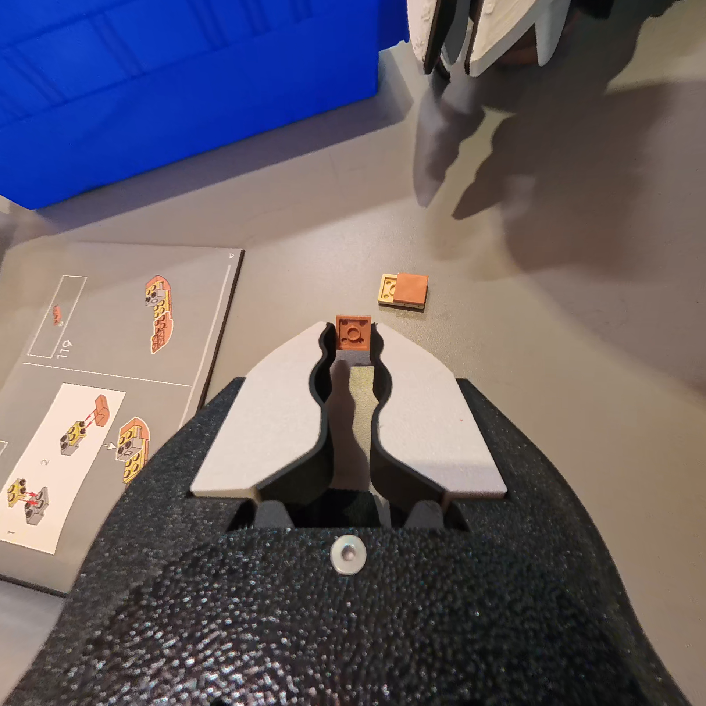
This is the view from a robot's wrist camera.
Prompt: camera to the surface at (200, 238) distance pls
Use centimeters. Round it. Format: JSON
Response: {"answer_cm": 19}

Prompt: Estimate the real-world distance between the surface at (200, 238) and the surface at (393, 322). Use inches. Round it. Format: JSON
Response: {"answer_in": 5}

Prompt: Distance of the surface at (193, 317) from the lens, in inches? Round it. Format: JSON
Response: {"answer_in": 7}

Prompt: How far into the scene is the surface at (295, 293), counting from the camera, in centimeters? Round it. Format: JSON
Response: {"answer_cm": 17}

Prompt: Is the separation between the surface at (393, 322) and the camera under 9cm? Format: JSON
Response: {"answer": false}

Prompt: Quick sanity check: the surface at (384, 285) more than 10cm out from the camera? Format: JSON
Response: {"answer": true}

